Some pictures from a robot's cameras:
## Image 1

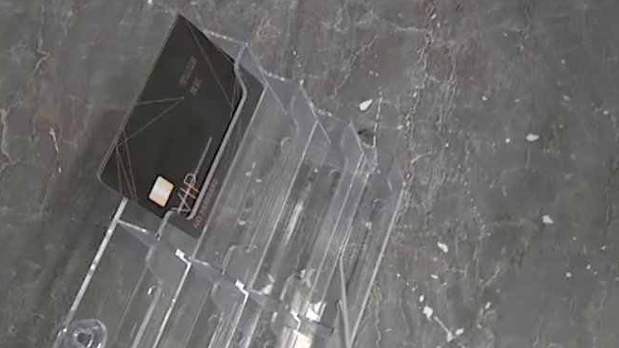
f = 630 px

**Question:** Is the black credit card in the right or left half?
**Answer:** Left

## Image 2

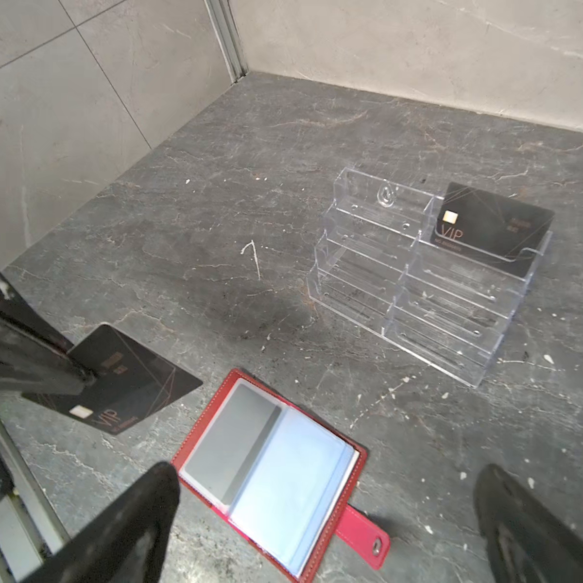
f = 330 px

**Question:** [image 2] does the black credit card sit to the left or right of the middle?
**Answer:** Right

